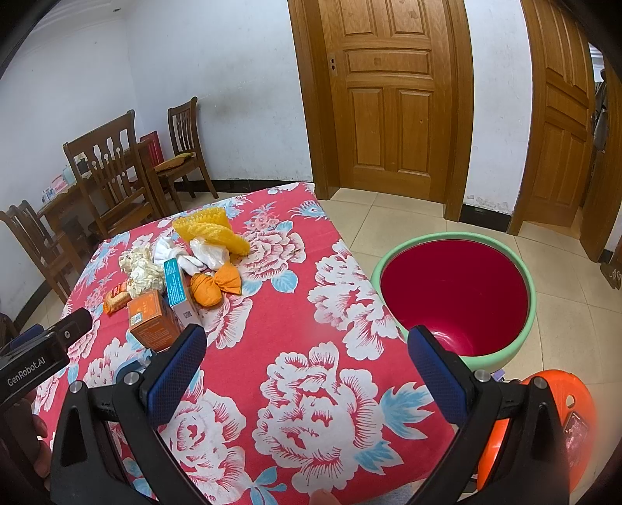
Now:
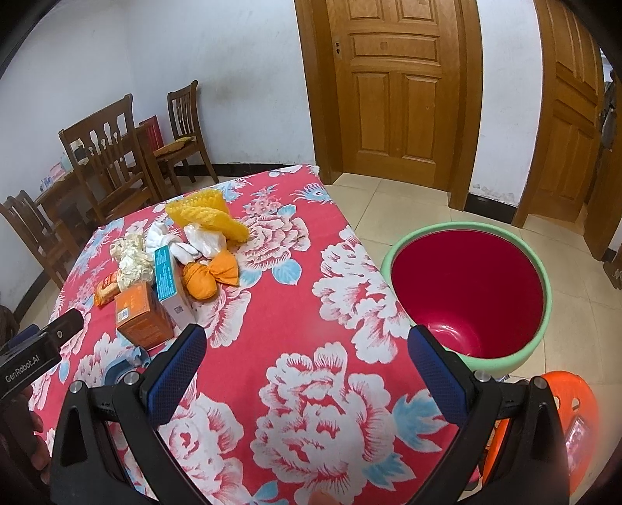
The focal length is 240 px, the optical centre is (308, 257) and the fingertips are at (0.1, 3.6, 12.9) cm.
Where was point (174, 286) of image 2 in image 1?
[184, 293]
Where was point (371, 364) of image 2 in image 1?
[360, 361]
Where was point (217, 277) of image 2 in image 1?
[221, 286]
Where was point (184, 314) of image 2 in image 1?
[192, 318]
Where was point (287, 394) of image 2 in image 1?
[286, 387]
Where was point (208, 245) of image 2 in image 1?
[212, 258]
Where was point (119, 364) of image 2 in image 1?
[130, 366]
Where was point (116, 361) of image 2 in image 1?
[126, 362]
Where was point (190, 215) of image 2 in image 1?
[197, 230]
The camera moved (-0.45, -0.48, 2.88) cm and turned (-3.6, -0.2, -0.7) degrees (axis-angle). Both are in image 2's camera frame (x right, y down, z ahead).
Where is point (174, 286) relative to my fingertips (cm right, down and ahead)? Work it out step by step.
In image 1: (184, 293)
Lens distortion: significant, but it mostly cancels in the depth
Without the rotation = (184, 293) rotated by (3.6, 0.2, 0.7) degrees = (186, 276)
Disparity in x = 186 - 174 = 12 px
Pixels from centre = 186 - 308 = -122 px
Depth = (focal length · move right - pixels from centre · move ahead) / disparity = (240 · (-0.45) - (-122) · 2.88) / 12 = (-108 - (-351.36)) / 12 = 243.36 / 12 = 20.3 cm
Right of the camera ≈ -12.9 cm
Down from the camera ≈ 2.8 cm
From the fingertips = (right, down, depth) - fingertips = (-12.9, 2.8, 20.3) - (0.1, 3.6, 12.9) = (-13.0, -0.8, 7.4) cm
Would the fingertips close on that exact spot? no
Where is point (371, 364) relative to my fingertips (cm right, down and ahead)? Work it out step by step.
In image 1: (360, 361)
Lens distortion: small
Without the rotation = (360, 361) rotated by (3.6, 0.2, 0.7) degrees = (358, 344)
Disparity in y = 344 - 364 = -20 px
Pixels from centre = 344 - 257 = 87 px
Depth = (focal length · move down - pixels from centre · move ahead) / disparity = (240 · (-0.48) - 87 · 2.88) / (-20) = (-115.2 - 250.56) / (-20) = -365.76 / (-20) = 18.3 cm
Right of the camera ≈ 5.3 cm
Down from the camera ≈ 9.0 cm
From the fingertips = (right, down, depth) - fingertips = (5.3, 9.0, 18.3) - (0.1, 3.6, 12.9) = (5.2, 5.4, 5.4) cm
Would the fingertips close on that exact spot? no
